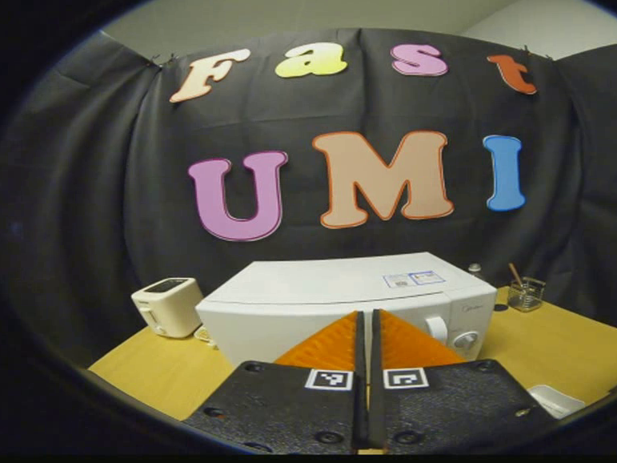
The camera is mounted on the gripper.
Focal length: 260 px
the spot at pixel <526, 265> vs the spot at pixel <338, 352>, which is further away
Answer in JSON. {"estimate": "spot at pixel <526, 265>"}
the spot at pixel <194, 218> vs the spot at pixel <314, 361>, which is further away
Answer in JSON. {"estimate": "spot at pixel <194, 218>"}
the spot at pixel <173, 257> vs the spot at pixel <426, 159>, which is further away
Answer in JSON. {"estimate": "spot at pixel <173, 257>"}
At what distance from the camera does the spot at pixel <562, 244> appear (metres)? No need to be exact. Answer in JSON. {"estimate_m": 0.42}
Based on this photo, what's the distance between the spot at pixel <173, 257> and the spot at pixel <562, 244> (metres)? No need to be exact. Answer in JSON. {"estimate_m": 1.00}
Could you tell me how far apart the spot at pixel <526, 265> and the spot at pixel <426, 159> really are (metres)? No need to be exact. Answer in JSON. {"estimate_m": 0.40}
